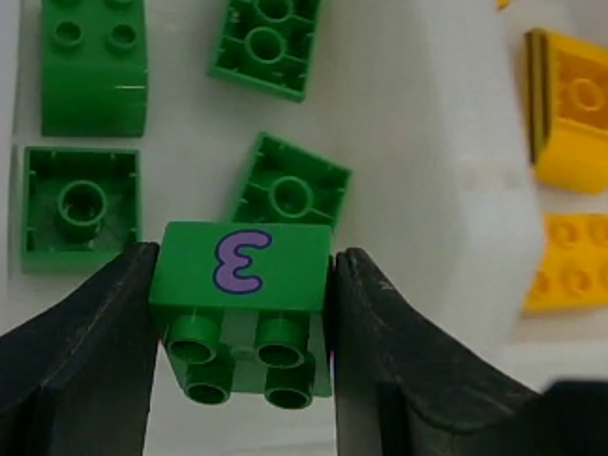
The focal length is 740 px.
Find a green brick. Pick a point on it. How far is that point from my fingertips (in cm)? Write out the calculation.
Where the fingertips would meet: pixel (239, 264), depth ≈ 14.9 cm
Green brick: pixel (239, 286), depth ≈ 12.5 cm
Forward = object depth - fingertip depth = 12.5 - 14.9 = -2.4 cm
Right of the fingertips ≈ 0.1 cm
Down from the fingertips ≈ 0.1 cm
Total distance = √(forward² + right² + down²) = √((-2.4)² + 0.1² + 0.1²) = 2.4 cm
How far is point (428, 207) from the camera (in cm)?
18.4
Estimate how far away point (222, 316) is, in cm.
12.5
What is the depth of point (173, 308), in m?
0.13
